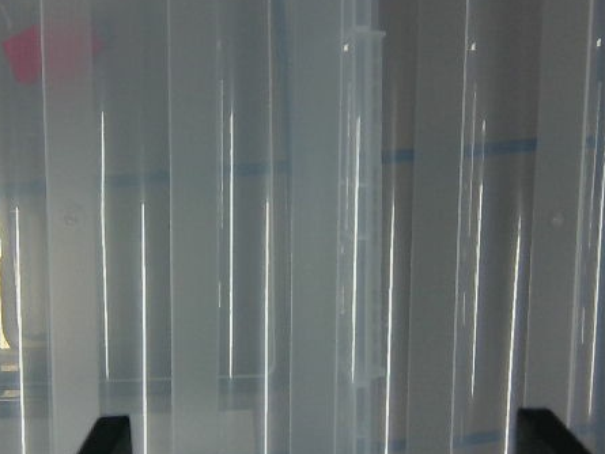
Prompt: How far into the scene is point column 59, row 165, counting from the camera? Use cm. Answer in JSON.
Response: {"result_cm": 30.5}

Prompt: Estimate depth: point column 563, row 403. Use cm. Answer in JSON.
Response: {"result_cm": 34.0}

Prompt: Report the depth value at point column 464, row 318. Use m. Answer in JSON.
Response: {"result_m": 0.330}

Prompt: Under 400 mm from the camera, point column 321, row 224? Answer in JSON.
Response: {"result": true}

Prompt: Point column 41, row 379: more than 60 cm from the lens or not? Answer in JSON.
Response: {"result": false}

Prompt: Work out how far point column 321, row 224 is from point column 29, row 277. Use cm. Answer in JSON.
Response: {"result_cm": 14.9}

